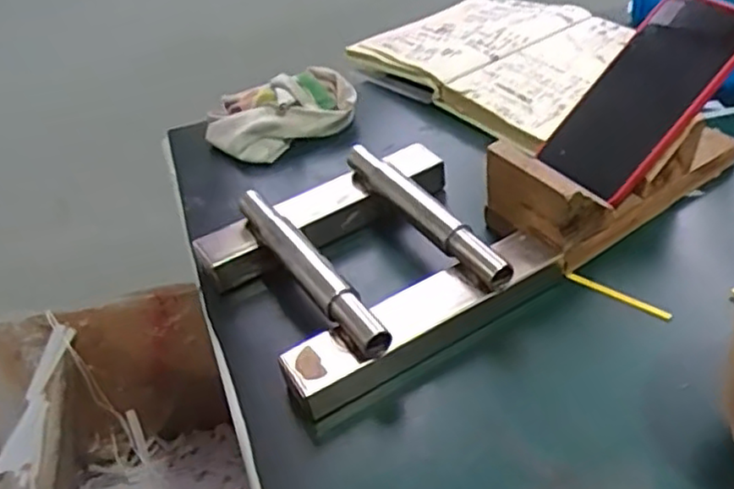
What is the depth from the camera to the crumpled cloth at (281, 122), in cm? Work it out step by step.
Edges: (210, 144), (353, 86)
Actual span across the line of sight ≈ 14.0 cm
Span in pixels = √((353 − 210)² + (144 − 86)²) = 154 px
Focal length ≈ 670 px
Distance = focal length × actual span / span in pixels = 670 × 14.0 / 154 = 60.9 cm
